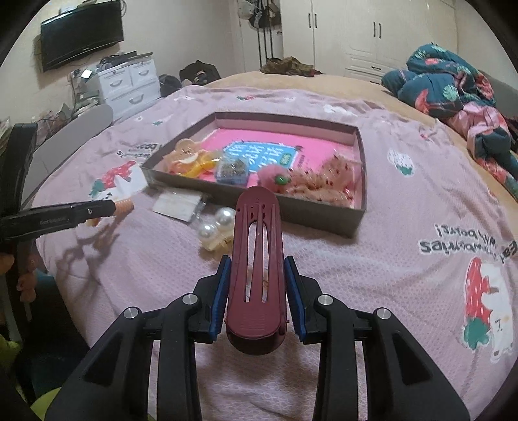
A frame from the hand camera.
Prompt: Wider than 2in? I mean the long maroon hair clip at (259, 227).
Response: No

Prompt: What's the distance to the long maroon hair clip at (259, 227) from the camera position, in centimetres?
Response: 13cm

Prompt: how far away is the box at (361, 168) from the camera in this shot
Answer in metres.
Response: 0.23m

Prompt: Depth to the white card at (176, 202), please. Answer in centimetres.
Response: 23cm

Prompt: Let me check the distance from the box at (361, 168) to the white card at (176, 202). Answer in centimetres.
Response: 24cm

